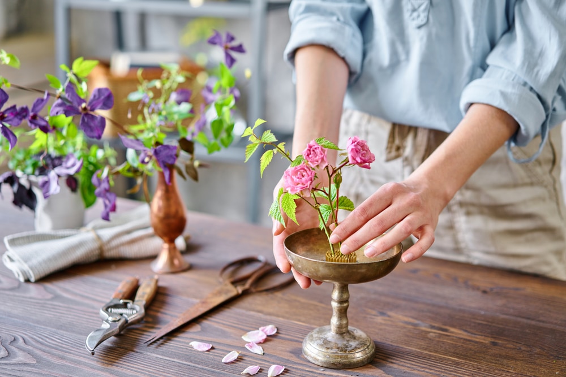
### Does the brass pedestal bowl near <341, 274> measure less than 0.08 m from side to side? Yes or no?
No.

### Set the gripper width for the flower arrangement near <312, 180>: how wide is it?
0.133 m.

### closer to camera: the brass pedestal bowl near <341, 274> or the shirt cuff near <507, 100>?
The brass pedestal bowl.

